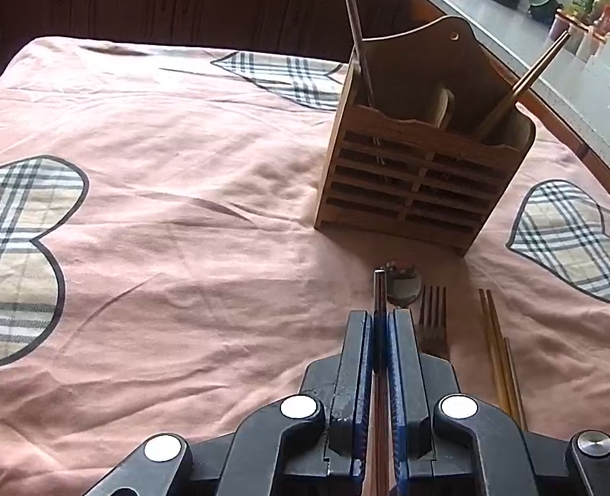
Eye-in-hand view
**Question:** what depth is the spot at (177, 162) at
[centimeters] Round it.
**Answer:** That's 39 cm.

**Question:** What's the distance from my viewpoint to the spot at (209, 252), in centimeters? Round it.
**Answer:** The camera is 33 cm from the spot at (209, 252).

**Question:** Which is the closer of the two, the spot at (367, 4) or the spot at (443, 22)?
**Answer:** The spot at (443, 22) is closest.

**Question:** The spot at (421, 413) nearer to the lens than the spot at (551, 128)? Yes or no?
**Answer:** yes

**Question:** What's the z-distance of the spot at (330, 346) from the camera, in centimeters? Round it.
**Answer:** It's roughly 29 cm from the lens.

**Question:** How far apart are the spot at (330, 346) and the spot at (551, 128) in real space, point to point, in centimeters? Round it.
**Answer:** Looks like 63 cm.

